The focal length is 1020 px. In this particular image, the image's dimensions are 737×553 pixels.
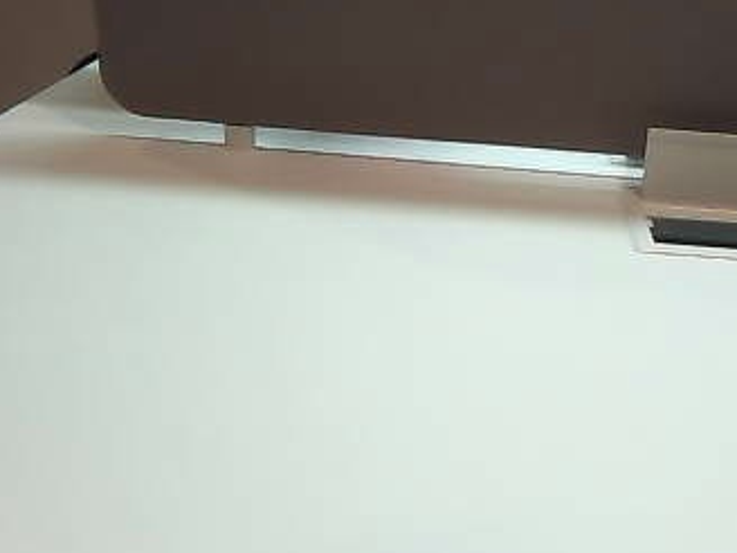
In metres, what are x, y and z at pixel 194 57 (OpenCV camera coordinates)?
(-0.130, -0.166, 0.795)

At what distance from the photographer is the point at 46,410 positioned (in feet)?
1.561

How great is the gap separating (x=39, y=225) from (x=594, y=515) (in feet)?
1.372

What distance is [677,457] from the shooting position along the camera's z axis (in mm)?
441

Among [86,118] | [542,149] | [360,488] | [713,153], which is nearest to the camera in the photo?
[360,488]

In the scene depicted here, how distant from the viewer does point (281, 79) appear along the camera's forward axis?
0.792 metres

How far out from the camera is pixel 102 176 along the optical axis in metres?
0.761

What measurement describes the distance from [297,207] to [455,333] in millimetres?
207

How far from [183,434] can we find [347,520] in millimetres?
93

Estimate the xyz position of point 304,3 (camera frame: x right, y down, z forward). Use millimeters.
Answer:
(-46, -201, 762)

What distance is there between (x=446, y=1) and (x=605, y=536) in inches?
18.32

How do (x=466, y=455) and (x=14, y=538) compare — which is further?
(x=466, y=455)

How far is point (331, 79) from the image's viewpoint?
2.573 ft

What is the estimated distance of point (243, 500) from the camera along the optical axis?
414 millimetres

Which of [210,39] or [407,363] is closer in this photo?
[407,363]

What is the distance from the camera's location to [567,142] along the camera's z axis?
77.6 cm

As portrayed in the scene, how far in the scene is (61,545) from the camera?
0.392 m

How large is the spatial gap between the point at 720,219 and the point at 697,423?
0.292 m

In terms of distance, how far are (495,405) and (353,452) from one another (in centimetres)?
7.6

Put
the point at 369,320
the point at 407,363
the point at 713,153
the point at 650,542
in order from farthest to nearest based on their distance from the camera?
the point at 713,153
the point at 369,320
the point at 407,363
the point at 650,542

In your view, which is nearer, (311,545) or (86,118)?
(311,545)

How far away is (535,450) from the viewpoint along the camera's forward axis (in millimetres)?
445

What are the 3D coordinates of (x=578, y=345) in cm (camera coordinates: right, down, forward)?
(11.1, 3.7, 53.4)
